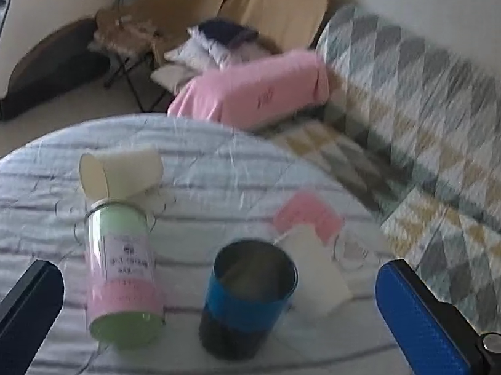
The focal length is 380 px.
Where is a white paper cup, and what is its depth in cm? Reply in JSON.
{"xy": [110, 174], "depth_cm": 41.1}
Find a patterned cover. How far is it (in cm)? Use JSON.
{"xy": [411, 117], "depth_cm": 121.1}
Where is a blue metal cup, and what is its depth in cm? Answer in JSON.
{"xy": [254, 277], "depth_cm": 27.3}
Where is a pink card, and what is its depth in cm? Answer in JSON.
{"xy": [305, 208], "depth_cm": 42.3}
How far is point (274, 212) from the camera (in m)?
0.488
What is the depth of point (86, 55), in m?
2.068
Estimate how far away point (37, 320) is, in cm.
8.7
